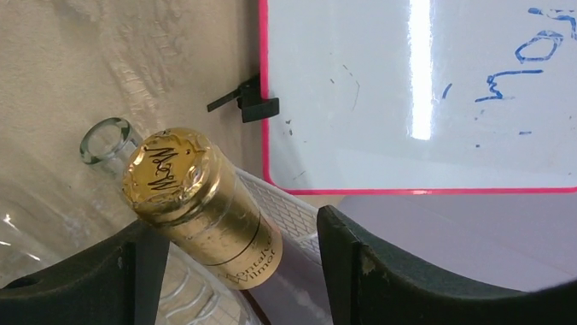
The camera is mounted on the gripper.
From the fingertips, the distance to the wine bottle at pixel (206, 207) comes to 5 centimeters.
